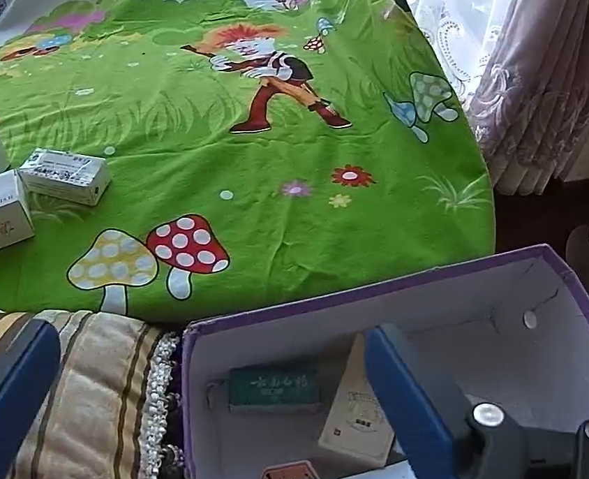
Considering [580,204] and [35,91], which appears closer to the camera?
[35,91]

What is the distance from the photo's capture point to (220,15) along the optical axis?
1.852 feet

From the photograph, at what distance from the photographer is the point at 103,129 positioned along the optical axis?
376 millimetres

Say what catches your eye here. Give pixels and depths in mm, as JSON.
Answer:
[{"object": "purple box", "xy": [576, 301], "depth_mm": 301}]

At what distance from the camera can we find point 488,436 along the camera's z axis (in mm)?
73

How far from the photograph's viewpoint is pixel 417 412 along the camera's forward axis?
3.44 inches

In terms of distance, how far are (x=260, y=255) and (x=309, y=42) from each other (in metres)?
0.35

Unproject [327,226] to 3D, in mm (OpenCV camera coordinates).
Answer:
(25, -10, 323)

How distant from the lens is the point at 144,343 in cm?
24.5

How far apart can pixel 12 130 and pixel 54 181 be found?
5.56 inches

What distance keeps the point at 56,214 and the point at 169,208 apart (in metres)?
0.09

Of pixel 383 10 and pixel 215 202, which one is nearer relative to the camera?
pixel 215 202

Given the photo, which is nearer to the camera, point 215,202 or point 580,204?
point 215,202

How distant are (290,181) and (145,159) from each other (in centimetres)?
12.8

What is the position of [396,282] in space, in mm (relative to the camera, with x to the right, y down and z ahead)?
(70, 30, 289)

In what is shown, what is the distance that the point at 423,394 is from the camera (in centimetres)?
8.8

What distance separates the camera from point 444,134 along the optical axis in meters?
0.39

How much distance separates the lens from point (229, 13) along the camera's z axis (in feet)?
1.87
